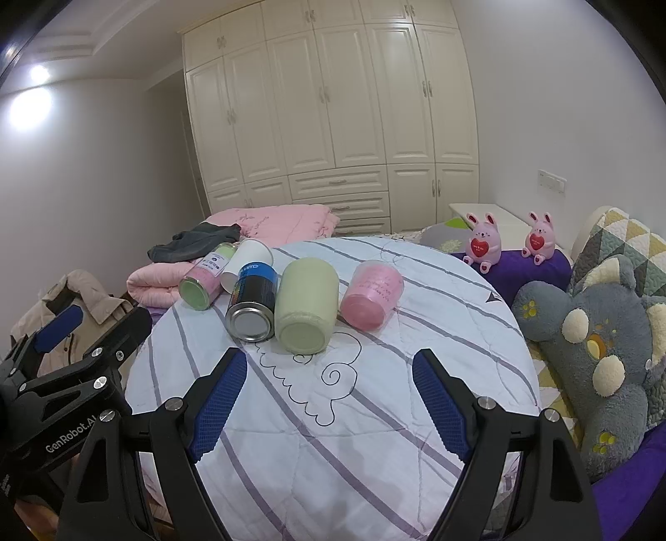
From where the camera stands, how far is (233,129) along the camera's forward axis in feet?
5.764

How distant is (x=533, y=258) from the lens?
622mm

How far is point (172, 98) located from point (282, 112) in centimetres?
238.8

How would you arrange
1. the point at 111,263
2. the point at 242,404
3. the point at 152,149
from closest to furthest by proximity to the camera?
the point at 242,404 → the point at 111,263 → the point at 152,149

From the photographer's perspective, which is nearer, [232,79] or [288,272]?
[288,272]

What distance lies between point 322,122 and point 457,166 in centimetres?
111.7

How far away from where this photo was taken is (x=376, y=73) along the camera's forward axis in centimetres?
141.6

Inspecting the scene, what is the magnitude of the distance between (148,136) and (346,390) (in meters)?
3.559

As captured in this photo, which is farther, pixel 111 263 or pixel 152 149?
pixel 152 149

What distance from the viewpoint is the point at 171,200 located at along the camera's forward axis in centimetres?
277.7

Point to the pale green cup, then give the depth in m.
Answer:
[306, 306], 0.265 m

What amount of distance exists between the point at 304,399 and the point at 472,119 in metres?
2.218

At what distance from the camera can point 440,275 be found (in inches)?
14.87

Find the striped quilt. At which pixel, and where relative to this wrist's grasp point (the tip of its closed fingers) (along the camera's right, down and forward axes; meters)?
(375, 416), offset (0.039, 0.078, 0.071)

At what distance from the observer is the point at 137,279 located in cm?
100.2

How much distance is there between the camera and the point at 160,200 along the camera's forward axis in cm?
258.9

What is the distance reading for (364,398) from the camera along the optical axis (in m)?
0.220

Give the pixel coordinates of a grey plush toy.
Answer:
(600, 354)

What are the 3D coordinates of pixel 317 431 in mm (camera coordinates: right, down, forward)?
(-10, 126, 195)

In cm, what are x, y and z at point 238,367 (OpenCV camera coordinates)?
(-4.0, 3.7, 10.5)
